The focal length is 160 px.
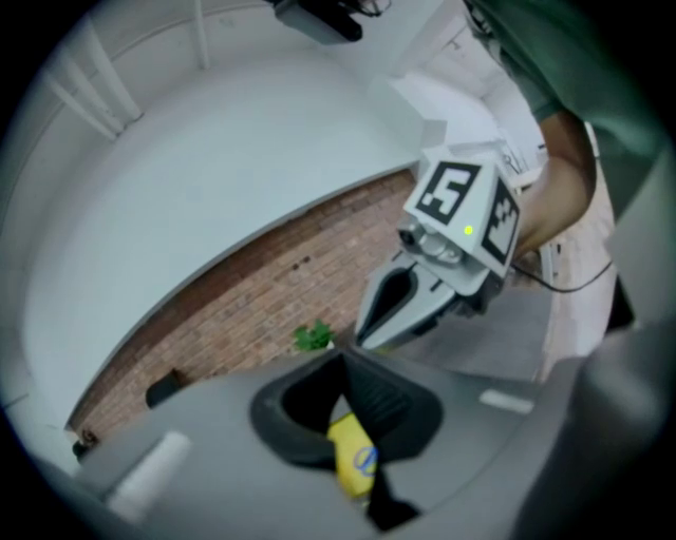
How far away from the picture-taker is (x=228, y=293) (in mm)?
635

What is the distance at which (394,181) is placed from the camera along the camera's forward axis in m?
0.974

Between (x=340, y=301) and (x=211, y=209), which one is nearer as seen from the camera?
(x=211, y=209)

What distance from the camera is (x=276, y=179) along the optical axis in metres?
0.608

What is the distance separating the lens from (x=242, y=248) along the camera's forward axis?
0.660 metres

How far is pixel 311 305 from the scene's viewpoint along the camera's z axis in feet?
2.488

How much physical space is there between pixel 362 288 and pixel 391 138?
0.990m

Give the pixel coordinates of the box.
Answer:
(353, 457)

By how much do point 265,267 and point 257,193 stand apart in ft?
1.069

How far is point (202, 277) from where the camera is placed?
59.4cm

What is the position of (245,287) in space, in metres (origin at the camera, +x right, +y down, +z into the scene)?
(-0.429, 0.073, 0.662)

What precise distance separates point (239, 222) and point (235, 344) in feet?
1.812

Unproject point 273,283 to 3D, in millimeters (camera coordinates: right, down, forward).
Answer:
(-309, 55, 704)

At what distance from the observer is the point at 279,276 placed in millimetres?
715

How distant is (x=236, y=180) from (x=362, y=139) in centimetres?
71.9

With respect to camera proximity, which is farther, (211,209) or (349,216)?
(349,216)

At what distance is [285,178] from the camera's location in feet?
2.040
